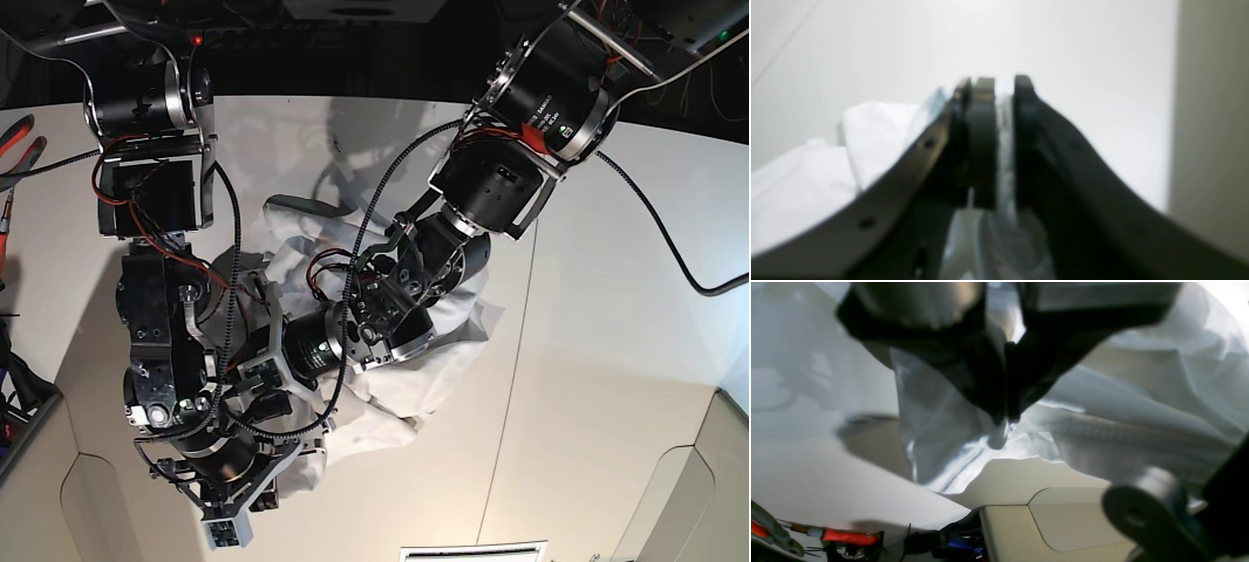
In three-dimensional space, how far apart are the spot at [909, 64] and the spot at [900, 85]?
2.7 cm
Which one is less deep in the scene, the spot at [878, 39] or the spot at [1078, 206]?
The spot at [1078, 206]
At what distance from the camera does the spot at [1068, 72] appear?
32.8 cm
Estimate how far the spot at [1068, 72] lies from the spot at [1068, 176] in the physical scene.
27.3 cm
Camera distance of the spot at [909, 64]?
32.1 cm
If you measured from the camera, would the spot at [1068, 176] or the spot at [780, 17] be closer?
The spot at [1068, 176]
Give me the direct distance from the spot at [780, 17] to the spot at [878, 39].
11.8 cm
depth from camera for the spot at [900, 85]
31.0 cm
